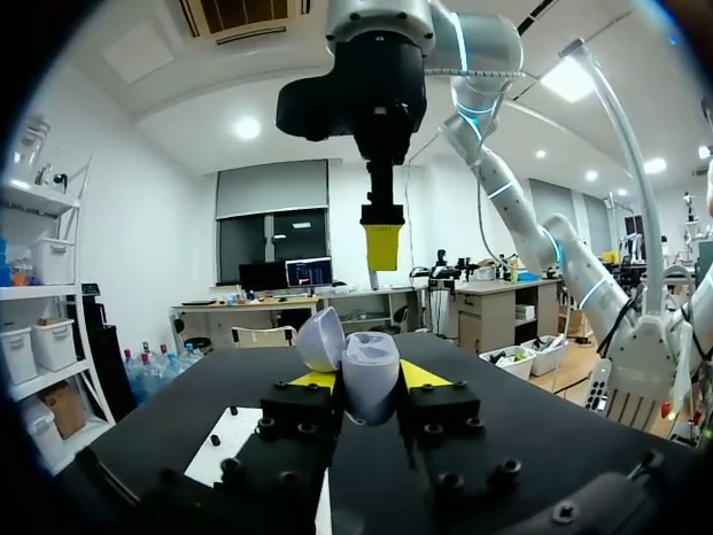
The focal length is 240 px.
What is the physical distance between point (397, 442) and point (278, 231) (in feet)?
9.94

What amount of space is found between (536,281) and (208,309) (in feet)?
10.26

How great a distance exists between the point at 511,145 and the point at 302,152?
2.62m

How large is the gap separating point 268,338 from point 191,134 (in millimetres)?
2144

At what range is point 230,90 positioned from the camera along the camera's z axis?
1.33 metres

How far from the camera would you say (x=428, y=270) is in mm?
2382

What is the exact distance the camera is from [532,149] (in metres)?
2.28

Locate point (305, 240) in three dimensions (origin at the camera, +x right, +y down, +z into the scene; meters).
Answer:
(-0.641, -0.342, 3.011)

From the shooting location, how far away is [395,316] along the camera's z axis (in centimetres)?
196.7

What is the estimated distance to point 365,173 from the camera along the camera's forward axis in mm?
3052

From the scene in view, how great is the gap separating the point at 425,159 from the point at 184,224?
3299 mm

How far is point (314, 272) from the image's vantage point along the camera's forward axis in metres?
2.71

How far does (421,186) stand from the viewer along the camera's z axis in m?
3.11

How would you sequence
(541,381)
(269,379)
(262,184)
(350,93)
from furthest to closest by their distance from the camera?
(262,184) > (541,381) > (269,379) > (350,93)

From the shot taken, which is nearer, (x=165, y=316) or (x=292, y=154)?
(x=165, y=316)

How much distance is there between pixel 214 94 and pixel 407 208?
262.3cm

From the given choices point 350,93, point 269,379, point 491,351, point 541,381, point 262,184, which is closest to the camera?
point 350,93

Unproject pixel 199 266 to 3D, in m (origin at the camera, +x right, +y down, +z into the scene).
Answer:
(-2.075, -0.016, 2.701)

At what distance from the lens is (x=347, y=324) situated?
8.320ft

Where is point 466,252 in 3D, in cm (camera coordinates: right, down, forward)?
(145.2, -21.0, 295.9)

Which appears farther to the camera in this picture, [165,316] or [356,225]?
[356,225]

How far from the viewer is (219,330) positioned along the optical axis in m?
2.63

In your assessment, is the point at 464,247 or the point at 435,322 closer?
the point at 435,322
